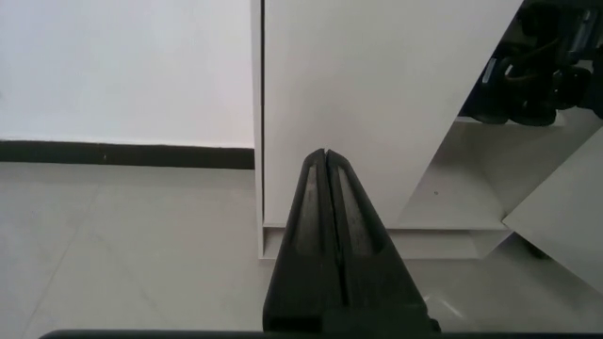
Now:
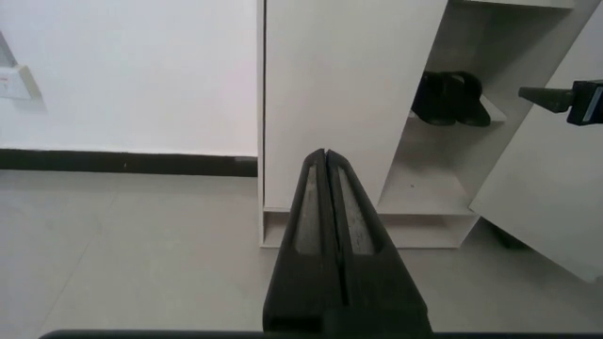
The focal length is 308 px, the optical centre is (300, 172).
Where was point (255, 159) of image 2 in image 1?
[252, 154]
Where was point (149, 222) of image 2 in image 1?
[133, 226]
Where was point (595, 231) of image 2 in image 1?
out of view
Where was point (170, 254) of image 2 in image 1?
[156, 266]
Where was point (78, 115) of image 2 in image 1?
[43, 100]
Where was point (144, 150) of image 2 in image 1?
[125, 140]
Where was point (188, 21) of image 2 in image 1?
out of view
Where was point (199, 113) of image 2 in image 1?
[186, 99]
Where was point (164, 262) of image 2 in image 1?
[149, 275]
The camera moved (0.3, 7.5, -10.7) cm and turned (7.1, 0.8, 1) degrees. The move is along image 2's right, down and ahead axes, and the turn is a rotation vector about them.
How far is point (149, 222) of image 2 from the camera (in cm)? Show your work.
Same point in image 1: (133, 226)
Lens distortion: small
Corrected for the turn = (133, 226) rotated by (-7.1, -0.8, -1) degrees = (123, 270)
Disparity in y = 270 - 222 = 48 px
Pixels from centre = 270 - 172 = 98 px
Depth = (focal length · move down - pixels from centre · move ahead) / disparity = (308 · 7.5 - 98 · (-10.7)) / 48 = (2310 - (-1048.6)) / 48 = 3358.6 / 48 = 70.0 cm
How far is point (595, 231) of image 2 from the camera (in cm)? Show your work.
Same point in image 1: out of view, so can't triangulate
Estimated depth ≈ 49.2 cm
